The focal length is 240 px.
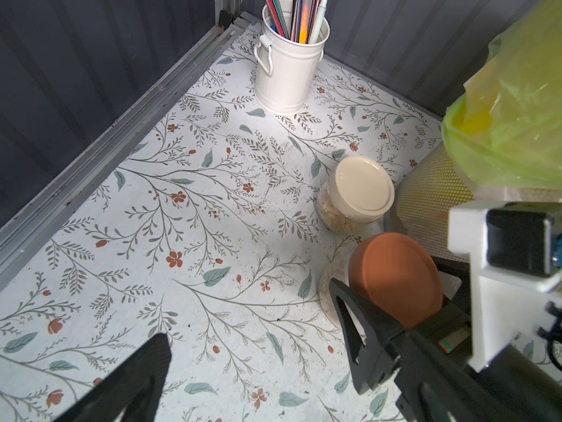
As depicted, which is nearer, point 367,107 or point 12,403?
point 12,403

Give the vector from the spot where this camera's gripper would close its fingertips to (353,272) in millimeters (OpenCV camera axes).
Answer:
(61, -1, 108)

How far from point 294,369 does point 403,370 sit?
0.196 metres

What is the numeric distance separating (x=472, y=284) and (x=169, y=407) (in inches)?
10.64

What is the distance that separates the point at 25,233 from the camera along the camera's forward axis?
0.257 metres

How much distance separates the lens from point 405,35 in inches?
17.53

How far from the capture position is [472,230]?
0.133m

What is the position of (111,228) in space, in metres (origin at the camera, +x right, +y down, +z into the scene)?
(-0.195, 0.018, 0.274)

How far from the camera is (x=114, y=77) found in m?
0.341

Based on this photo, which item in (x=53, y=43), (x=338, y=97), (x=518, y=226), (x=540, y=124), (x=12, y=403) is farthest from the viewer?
(x=338, y=97)

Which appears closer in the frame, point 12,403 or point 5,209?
point 12,403

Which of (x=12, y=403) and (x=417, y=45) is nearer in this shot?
(x=12, y=403)

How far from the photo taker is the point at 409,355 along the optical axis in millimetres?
89

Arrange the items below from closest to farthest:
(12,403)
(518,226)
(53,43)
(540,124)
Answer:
1. (518,226)
2. (540,124)
3. (12,403)
4. (53,43)

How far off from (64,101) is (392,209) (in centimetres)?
45.1

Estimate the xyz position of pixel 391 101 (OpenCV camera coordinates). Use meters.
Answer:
(0.225, -0.209, 0.478)

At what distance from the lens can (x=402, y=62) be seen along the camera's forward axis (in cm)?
48.3

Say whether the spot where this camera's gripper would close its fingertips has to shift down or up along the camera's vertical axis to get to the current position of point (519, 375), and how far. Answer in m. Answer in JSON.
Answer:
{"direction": "down", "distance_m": 0.037}

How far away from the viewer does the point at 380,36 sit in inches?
18.19

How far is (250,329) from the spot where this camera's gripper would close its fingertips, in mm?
187

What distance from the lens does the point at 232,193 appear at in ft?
1.063

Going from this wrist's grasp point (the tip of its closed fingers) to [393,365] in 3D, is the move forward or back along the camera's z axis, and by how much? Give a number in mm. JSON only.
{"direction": "forward", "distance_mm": 55}

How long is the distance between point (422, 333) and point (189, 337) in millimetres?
216

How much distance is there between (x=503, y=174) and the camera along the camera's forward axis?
16.8cm

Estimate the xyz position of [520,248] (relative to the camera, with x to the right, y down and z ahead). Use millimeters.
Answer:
(122, 18, 118)

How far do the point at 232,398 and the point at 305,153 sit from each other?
12.19 inches

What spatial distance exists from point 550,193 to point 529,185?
0.013 meters
